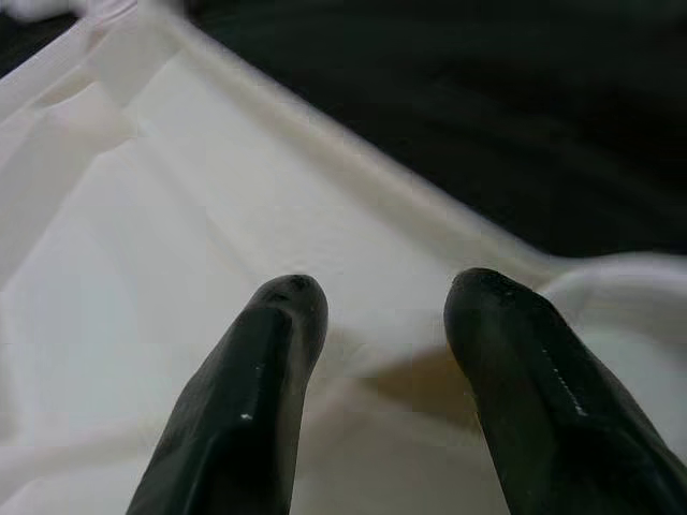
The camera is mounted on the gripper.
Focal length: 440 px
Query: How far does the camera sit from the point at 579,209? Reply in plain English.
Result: The camera sees the point at 579,209 at a depth of 0.123 m.
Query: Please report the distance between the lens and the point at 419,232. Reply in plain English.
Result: The camera is separated from the point at 419,232 by 0.128 m.
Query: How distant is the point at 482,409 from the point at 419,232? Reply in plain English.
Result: Measured point to point, the point at 419,232 and the point at 482,409 are 0.058 m apart.
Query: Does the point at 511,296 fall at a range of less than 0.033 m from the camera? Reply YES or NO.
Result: NO
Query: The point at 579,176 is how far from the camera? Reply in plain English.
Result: The scene depth at the point at 579,176 is 0.133 m.
